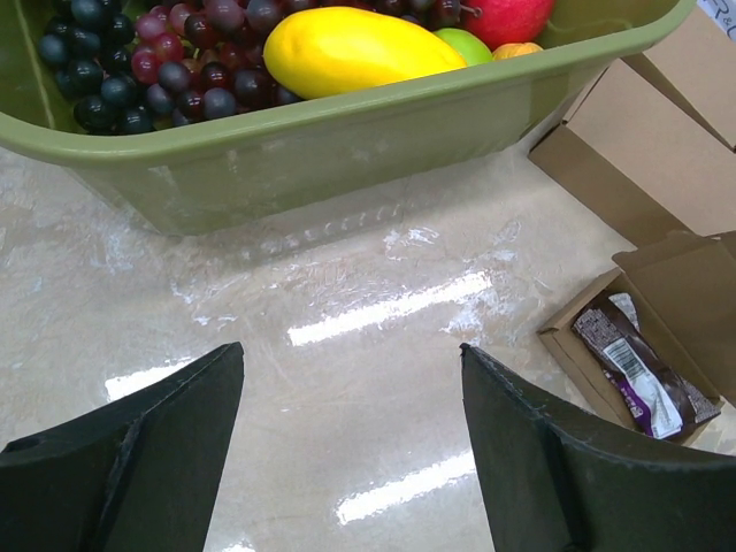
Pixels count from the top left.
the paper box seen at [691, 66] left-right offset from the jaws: 28.7 centimetres to the right
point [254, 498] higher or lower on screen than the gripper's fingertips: lower
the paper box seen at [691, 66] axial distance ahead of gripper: 31.5 centimetres
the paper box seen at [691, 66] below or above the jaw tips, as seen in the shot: above
